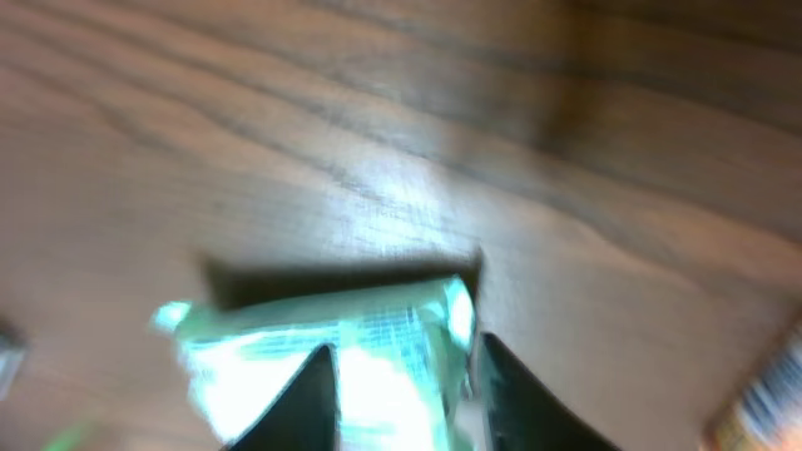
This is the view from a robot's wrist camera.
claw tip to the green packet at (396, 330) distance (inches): 1.7
